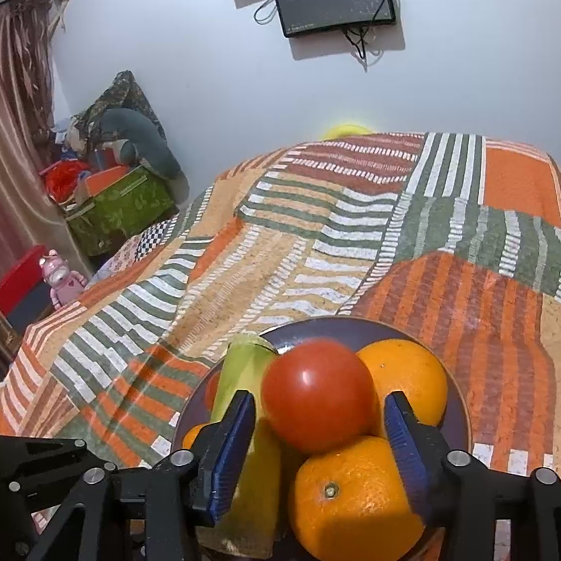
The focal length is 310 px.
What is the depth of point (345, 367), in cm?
12.0
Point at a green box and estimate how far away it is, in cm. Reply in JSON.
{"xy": [114, 215], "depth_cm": 110.2}
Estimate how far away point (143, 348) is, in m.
0.28
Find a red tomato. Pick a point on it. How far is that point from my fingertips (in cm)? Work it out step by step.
Where the fingertips would meet: pixel (320, 409), depth ≈ 12.9 cm
Red tomato: pixel (316, 391), depth ≈ 11.5 cm
Forward = object depth - fingertip depth = 11.5 - 12.9 = -1.4 cm
Right of the fingertips ≈ -0.1 cm
Down from the fingertips ≈ -1.2 cm
Total distance = sqrt(forward^2 + right^2 + down^2) = sqrt((-1.4)^2 + (-0.1)^2 + (-1.2)^2) = 1.8 cm
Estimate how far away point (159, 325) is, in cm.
31.5
